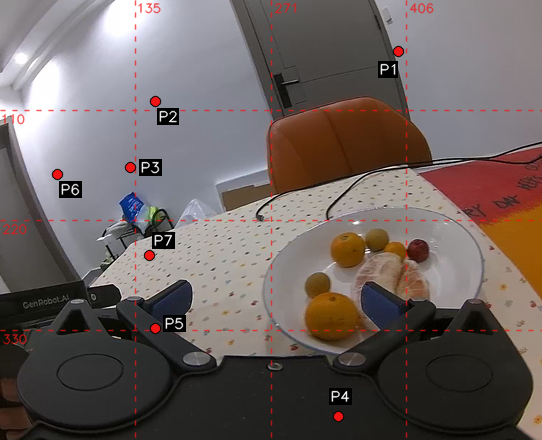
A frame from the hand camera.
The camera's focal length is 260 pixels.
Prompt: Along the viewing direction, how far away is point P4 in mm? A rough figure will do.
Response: Point P4 sits 39 mm from the camera.

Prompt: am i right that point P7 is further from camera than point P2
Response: No.

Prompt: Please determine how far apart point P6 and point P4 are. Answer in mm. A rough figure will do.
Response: Straight-line distance, point P6 to point P4: 2874 mm.

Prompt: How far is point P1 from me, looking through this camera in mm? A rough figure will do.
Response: Looking through the camera, point P1 is about 1259 mm away.

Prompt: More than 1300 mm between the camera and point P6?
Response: Yes.

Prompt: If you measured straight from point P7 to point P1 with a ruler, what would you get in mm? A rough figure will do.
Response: Point P7 and point P1 sit about 1705 mm from each other.

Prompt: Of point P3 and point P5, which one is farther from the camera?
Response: Between point P3 and point P5, the one that lies farther from the camera is point P3.

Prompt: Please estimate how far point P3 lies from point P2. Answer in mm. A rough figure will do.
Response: Point P3 and point P2 are 562 mm apart.

